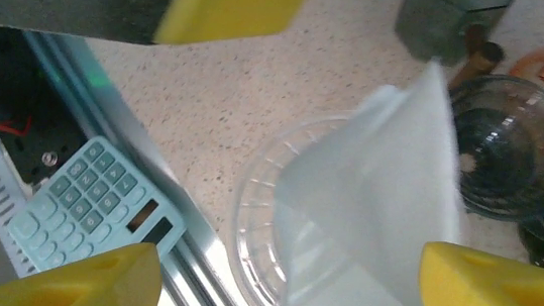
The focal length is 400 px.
From the camera, which is not to the right of the other, the calculator at (90, 193) or the rail at (196, 284)? Format: JSON
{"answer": "the calculator"}

If this photo were rotated a full 360 degrees, would the calculator at (90, 193) end up to the right or left of the rail at (196, 284)? Format: JSON
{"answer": "left"}

